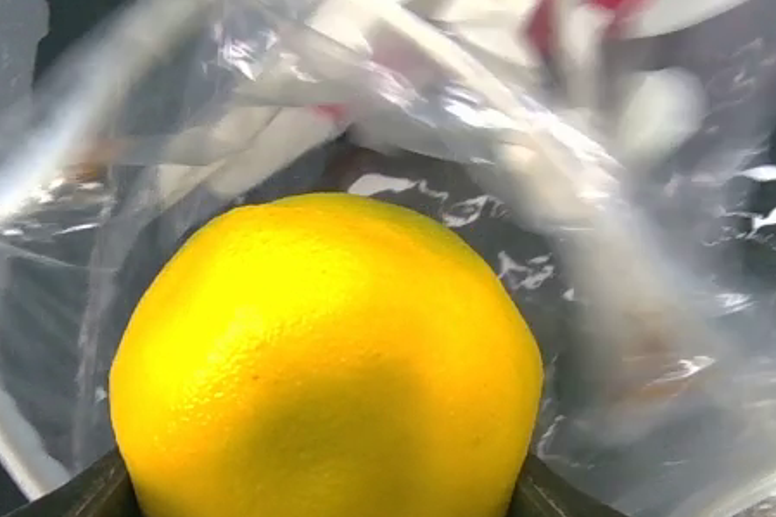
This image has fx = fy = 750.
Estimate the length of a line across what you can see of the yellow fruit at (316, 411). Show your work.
Physical span: about 6.3 cm
Edge pixels: (119, 345), (516, 478)
Span in pixels = sqrt((516 - 119)^2 + (478 - 345)^2) = 419 px
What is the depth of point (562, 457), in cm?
25.3
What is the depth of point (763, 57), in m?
0.241
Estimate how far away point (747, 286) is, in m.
0.237
